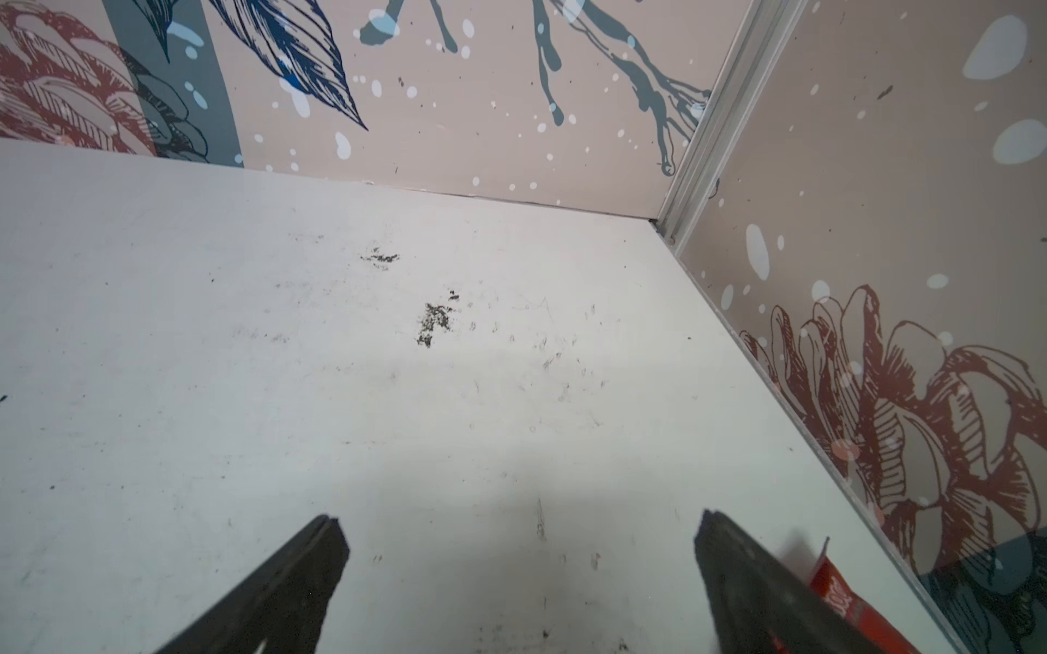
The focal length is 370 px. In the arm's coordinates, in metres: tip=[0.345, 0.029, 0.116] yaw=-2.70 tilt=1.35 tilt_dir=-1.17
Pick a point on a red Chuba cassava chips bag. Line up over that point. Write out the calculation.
Red Chuba cassava chips bag: pixel (832, 583)
Spot straight below the gripper: (477, 640)
Error right in the image ~ 0.180 m
Error up in the image ~ 0.022 m
Image right, in the arm's axes = (cos(yaw), sin(yaw)) = (cos(-2.70), sin(-2.70)) = (-0.904, -0.427)
Image up, in the arm's axes = (-sin(yaw), cos(yaw)) = (0.427, -0.904)
Move = error right * image right + error up * image up = 0.180 * (-0.904, -0.427) + 0.022 * (0.427, -0.904) = (-0.153, -0.097) m
Target = tip + move = (0.345, 0.029) + (-0.153, -0.097) = (0.192, -0.068) m
Distance to move = sqrt((-0.153)**2 + (-0.097)**2) = 0.181 m
Lined up already (within 0.02 m)? 0.181 >= 0.02, so no
